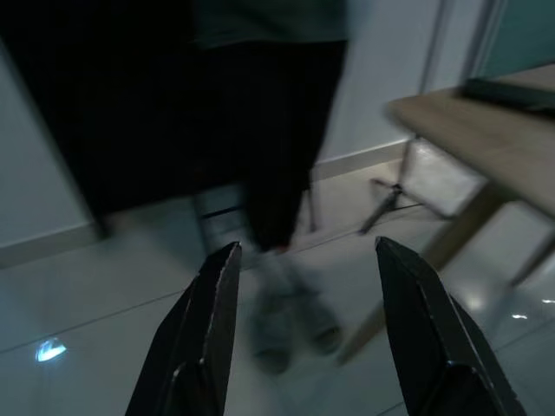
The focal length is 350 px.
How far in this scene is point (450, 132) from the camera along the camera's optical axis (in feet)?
1.49

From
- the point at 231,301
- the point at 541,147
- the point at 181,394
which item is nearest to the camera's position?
the point at 181,394

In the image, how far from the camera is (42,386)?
936mm

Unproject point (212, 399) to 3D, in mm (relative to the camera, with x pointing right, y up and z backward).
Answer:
(-15, -38, -73)

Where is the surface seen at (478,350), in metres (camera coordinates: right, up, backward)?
(0.036, -0.027, -0.068)

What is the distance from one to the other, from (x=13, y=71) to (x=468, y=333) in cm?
119.3

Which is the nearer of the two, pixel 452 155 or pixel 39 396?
pixel 452 155

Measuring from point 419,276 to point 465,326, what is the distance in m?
0.01

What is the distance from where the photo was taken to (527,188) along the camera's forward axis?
13.93 inches

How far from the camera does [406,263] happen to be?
90 millimetres

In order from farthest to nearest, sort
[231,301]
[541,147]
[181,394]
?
1. [541,147]
2. [231,301]
3. [181,394]

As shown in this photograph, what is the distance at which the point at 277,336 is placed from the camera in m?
0.99

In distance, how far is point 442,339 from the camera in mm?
70

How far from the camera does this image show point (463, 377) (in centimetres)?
6.7

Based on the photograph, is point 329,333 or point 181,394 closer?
point 181,394

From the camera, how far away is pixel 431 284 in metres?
0.08

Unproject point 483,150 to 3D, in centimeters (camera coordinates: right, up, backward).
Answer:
(22.6, 6.8, -41.3)

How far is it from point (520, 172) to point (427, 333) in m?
0.37

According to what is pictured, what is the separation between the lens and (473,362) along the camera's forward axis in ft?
0.22

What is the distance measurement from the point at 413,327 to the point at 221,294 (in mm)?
45

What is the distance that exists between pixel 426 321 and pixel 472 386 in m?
0.01

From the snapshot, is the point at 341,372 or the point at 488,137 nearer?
the point at 488,137

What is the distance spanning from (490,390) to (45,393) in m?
1.17
